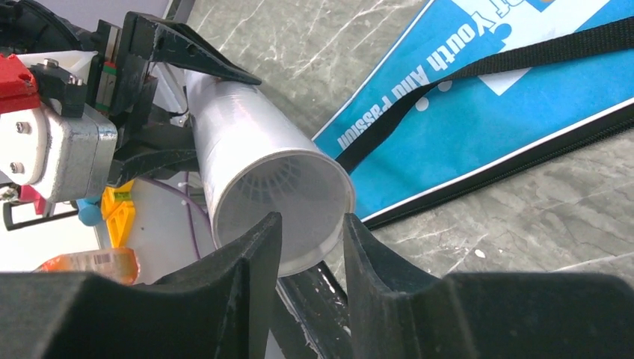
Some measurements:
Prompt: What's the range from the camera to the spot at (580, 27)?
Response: 21.0cm

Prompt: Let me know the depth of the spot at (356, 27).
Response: 34.0cm

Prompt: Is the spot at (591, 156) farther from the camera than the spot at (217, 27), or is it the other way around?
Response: The spot at (217, 27)

